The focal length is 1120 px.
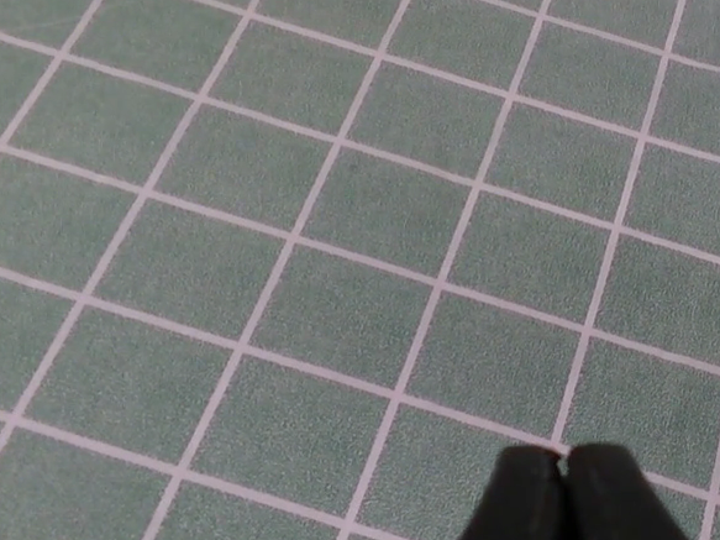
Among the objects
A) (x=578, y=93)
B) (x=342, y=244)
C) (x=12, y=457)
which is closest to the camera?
(x=12, y=457)

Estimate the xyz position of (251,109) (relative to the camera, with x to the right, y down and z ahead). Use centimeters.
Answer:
(-3.6, -5.4, 38.1)

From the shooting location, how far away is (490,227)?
0.358m

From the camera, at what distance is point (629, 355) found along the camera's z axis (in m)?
0.335

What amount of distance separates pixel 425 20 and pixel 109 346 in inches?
6.28

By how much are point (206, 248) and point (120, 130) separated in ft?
0.176

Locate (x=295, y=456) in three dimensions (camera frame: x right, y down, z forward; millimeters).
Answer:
(-17, 52, 320)

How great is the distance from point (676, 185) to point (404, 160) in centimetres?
9.2

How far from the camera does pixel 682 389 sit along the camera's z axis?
33.0cm

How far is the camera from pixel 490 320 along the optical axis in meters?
0.341

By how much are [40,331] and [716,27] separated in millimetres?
255

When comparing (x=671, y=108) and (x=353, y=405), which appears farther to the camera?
(x=671, y=108)

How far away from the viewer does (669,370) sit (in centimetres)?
33.3

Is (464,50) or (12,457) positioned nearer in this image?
(12,457)

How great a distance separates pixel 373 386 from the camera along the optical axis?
1.087 ft

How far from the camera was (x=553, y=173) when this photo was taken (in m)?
0.369

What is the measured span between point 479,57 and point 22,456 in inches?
7.69

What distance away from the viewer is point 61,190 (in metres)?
0.364

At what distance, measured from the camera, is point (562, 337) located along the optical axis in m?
0.338

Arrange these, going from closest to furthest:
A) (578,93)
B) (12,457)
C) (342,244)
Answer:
(12,457) < (342,244) < (578,93)

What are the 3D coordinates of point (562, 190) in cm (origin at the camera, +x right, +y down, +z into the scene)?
(6.7, -2.6, 36.6)

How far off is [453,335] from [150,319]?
0.089m

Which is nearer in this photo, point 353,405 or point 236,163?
point 353,405
